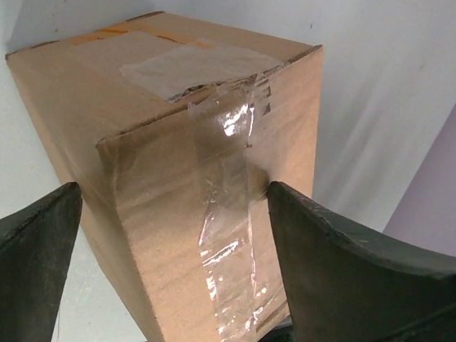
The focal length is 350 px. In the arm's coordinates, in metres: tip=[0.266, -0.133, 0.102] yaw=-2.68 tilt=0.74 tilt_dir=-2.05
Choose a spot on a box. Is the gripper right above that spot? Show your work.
Box: at (170, 99)
Going straight down, the gripper lands at: (173, 188)
Error right in the image: about -0.012 m
Error up in the image: about 0.047 m
Image right, in the arm's axes = (cos(yaw), sin(yaw)) = (cos(-2.68), sin(-2.68)) = (-0.895, -0.445)
Image up, in the arm's axes = (-sin(yaw), cos(yaw)) = (0.445, -0.895)
Move = error right * image right + error up * image up = -0.012 * (-0.895, -0.445) + 0.047 * (0.445, -0.895) = (0.032, -0.037) m
Goal = tip + move = (0.266, -0.133) + (0.032, -0.037) = (0.298, -0.170) m
Distance to move = sqrt(0.032^2 + (-0.037)^2) = 0.049 m
Lined up (within 0.02 m)? 0.049 >= 0.02, so no
